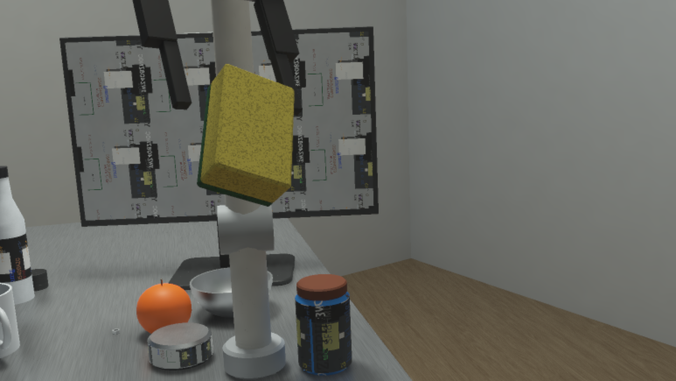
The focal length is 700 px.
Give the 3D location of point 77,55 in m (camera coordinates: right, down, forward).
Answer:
(-0.453, -0.234, 1.233)

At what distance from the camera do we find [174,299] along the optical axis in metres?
1.016

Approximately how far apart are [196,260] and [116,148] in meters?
0.267

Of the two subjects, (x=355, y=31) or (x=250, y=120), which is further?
(x=355, y=31)

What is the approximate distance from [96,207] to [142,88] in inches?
9.22

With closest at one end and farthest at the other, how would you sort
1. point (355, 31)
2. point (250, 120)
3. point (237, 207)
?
point (250, 120) < point (237, 207) < point (355, 31)

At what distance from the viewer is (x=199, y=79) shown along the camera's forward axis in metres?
1.244

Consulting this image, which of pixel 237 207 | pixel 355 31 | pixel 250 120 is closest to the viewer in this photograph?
pixel 250 120

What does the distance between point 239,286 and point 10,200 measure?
53.8 centimetres

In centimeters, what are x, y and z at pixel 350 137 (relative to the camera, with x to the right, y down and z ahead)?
(2.2, -9.4, 126.9)

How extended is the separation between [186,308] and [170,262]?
15.67 inches

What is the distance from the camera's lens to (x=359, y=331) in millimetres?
1023

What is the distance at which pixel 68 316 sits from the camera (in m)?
1.133

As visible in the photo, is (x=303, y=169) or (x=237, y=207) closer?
(x=237, y=207)

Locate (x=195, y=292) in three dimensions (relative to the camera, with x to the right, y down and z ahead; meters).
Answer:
(-0.218, 0.156, 1.078)

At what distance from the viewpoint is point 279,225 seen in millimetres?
1668

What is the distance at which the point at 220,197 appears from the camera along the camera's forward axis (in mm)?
1286

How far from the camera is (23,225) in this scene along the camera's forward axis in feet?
3.942

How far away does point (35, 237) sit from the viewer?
1.648m

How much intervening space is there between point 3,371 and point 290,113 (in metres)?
0.653

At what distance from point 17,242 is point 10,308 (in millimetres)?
221

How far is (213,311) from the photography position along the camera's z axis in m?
1.079
